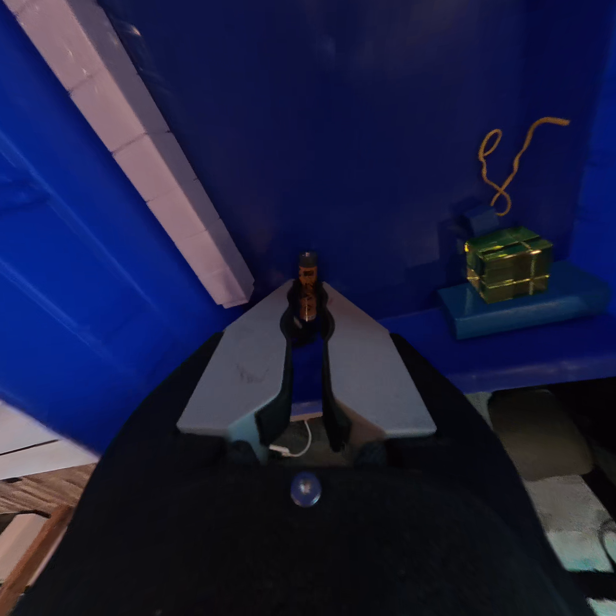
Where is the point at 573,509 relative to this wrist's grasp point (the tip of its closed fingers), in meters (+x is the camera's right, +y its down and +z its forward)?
(1.849, 1.416, 1.647)

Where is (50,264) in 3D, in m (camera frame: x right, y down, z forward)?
(-0.085, -0.014, 0.085)

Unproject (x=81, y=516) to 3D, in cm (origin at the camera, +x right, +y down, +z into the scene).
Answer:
(-4.3, 4.0, 4.9)

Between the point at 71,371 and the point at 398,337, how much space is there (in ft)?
0.363

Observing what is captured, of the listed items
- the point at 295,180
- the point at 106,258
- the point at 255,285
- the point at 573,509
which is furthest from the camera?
the point at 573,509

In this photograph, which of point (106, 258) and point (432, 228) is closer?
point (106, 258)

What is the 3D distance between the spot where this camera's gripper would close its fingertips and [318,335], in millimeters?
38

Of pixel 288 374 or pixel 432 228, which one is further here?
pixel 432 228

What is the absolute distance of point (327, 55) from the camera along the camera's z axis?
9.6 cm

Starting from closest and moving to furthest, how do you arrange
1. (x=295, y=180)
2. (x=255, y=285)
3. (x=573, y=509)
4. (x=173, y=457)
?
1. (x=173, y=457)
2. (x=295, y=180)
3. (x=255, y=285)
4. (x=573, y=509)

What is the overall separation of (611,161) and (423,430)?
0.125 metres

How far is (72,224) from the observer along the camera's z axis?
0.092 m

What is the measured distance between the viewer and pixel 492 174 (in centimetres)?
11.3

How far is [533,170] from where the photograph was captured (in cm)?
11.0

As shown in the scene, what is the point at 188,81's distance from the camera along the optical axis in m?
0.104

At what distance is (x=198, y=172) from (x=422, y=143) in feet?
0.334

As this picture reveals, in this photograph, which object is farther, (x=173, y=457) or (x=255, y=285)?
(x=255, y=285)

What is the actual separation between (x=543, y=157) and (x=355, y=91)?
83 mm

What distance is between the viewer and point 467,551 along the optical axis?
0.138 ft

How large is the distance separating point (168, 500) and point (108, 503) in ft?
0.045

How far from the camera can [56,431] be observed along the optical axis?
0.080 metres

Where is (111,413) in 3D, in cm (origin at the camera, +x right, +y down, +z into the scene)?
(-7.1, 3.8, 9.3)

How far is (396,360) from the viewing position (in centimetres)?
8.4

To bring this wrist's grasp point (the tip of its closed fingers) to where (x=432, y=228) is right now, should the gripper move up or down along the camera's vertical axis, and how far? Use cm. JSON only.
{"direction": "up", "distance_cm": 2.5}

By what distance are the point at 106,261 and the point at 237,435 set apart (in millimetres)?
86

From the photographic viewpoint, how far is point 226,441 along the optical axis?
0.204 feet

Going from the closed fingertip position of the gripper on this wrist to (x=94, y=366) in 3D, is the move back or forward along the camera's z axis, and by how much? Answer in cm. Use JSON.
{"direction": "back", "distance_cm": 6.2}
